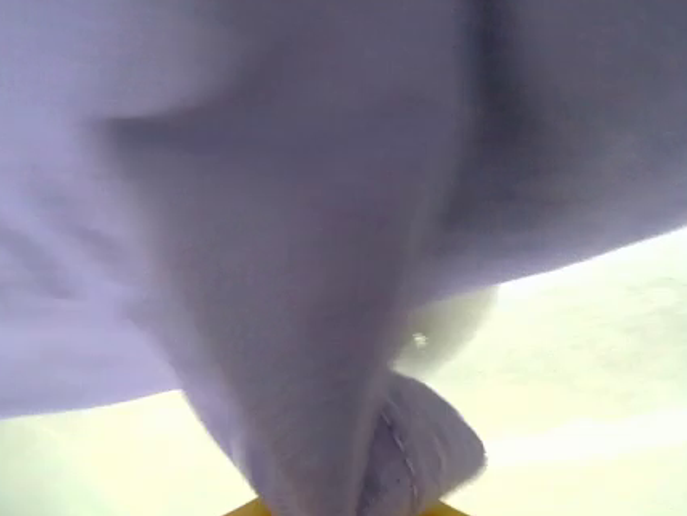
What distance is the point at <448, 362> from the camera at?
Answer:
approx. 137 millimetres
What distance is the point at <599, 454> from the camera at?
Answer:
approx. 138 millimetres
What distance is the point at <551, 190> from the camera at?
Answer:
approx. 98 millimetres
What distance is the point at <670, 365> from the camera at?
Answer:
approx. 116 millimetres
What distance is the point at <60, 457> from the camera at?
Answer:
approx. 253 millimetres
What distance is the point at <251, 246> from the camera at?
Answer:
approx. 118 millimetres
